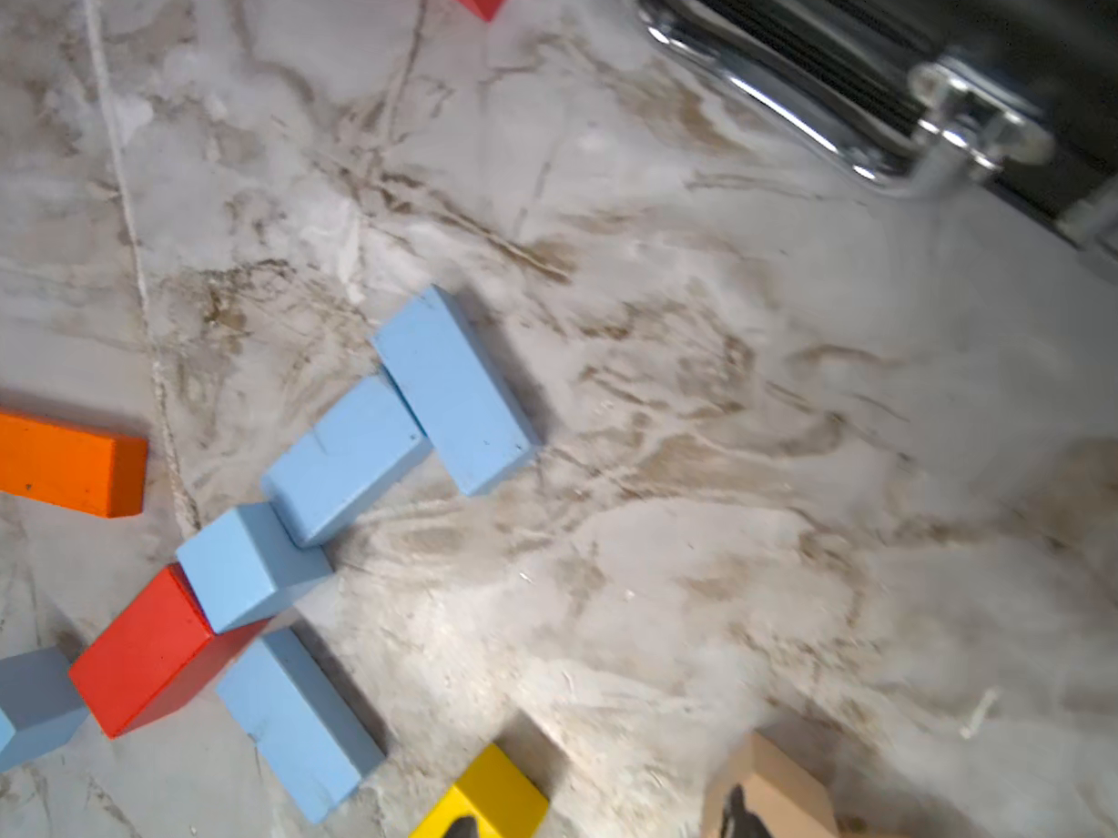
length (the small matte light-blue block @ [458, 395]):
6.2 cm.
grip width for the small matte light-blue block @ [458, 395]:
3.1 cm.
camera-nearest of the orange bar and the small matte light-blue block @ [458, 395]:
The small matte light-blue block.
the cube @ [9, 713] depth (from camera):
22.6 cm.
